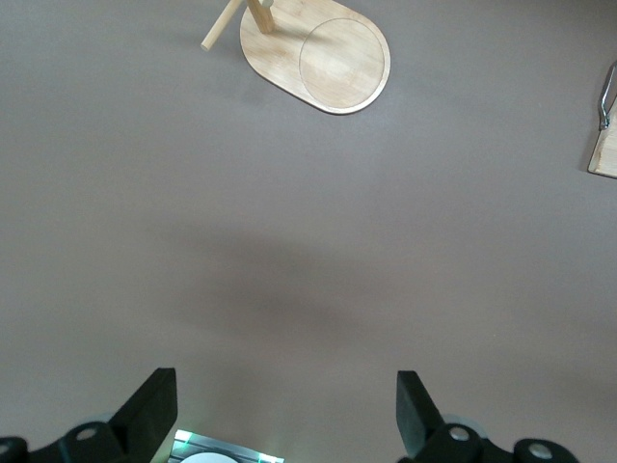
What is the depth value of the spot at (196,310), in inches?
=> 23.9 inches
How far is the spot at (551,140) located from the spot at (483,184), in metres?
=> 0.114 metres
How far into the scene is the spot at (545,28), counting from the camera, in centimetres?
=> 51.2 centimetres
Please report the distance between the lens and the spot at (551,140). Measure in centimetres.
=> 54.1 centimetres
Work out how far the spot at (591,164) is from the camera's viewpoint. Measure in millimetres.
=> 542 millimetres
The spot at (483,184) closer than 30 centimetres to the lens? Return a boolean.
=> false
